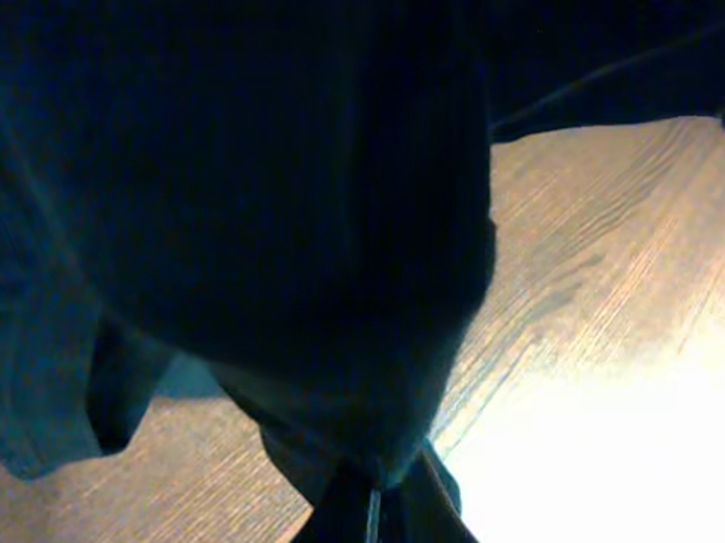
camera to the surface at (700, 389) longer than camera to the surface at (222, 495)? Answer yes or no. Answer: yes
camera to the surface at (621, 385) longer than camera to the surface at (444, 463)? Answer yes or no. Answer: yes
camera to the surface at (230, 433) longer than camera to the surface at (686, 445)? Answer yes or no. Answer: no
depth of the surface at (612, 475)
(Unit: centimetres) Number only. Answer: 25.1
